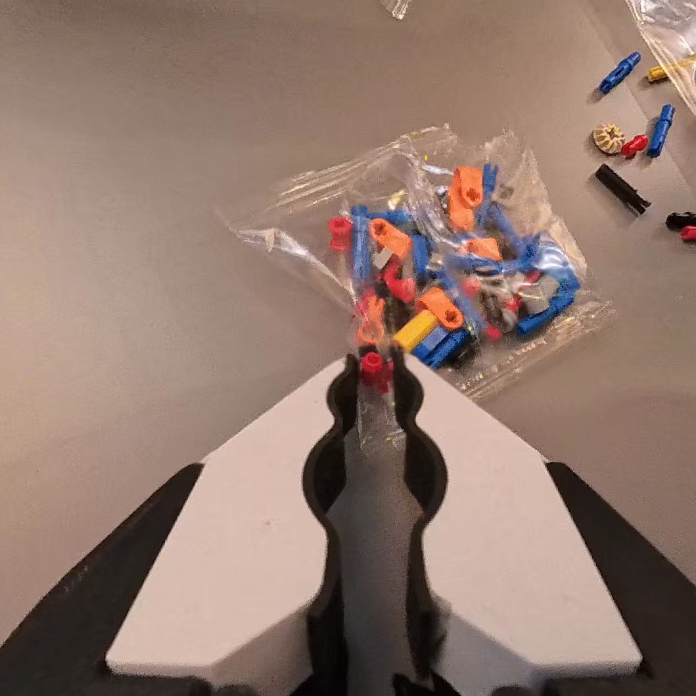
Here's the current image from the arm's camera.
Operator: If I'm looking through this camera, how far away is the surface at (22, 418)?
Options: 49.0 centimeters | 26.3 centimeters | 14.1 centimeters
Robot: 14.1 centimeters
Operator: the grey desk seen at (20, 127) further from lens than the surface at (410, 390)
Options: No | Yes
Robot: Yes
Operator: Report the depth value at the surface at (167, 155).
Options: 9.2 centimeters | 4.8 centimeters | 2.5 centimeters | 17.6 centimeters
Robot: 17.6 centimeters
Operator: How do the surface at (95, 647) and the surface at (66, 320) compare, which is closer to the camera?
Options: the surface at (95, 647) | the surface at (66, 320)
Robot: the surface at (95, 647)
Operator: Need depth of the surface at (625, 268) from the camera.
Options: 4.5 centimeters | 12.1 centimeters | 7.4 centimeters | 19.8 centimeters
Robot: 19.8 centimeters
